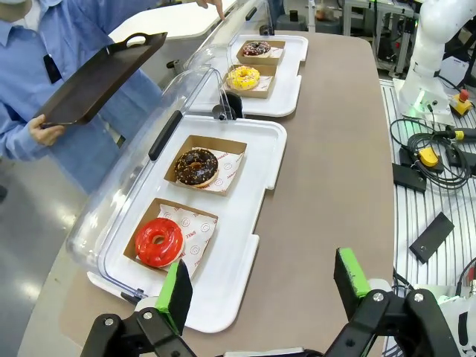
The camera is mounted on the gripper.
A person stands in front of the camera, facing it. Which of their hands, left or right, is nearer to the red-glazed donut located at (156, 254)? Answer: Right
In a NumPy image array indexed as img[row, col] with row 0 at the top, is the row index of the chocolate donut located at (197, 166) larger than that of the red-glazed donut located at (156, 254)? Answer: No
